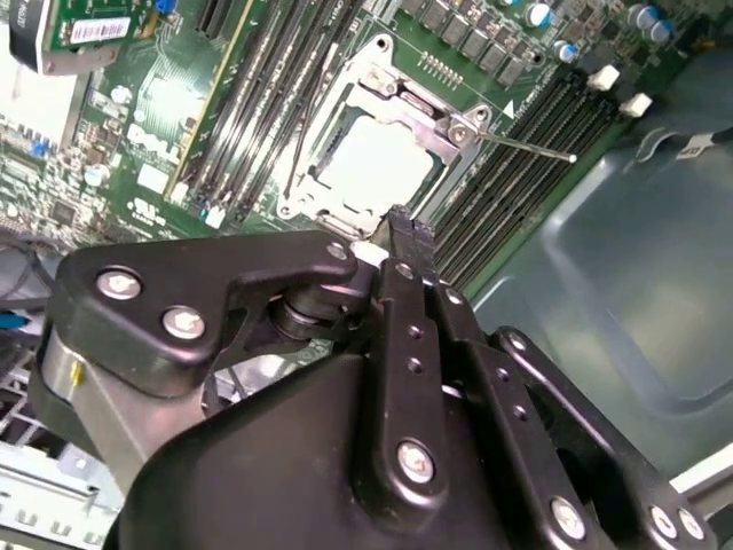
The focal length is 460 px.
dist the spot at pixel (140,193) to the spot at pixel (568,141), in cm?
About 21.8 cm
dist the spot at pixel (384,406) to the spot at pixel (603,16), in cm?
About 20.2 cm
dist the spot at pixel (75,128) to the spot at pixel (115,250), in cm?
About 18.4 cm
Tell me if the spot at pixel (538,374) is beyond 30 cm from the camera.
No
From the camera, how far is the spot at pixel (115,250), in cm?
About 7.8 cm
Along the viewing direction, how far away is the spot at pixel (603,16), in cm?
About 19.1 cm
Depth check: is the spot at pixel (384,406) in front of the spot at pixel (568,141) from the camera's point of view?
Yes
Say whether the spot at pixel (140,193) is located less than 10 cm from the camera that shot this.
No
